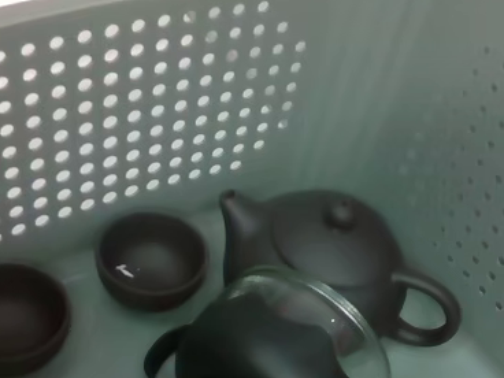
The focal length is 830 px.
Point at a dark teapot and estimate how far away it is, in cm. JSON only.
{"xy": [328, 236], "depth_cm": 33.7}
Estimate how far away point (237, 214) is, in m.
0.34
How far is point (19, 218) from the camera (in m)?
0.33
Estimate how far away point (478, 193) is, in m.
0.34
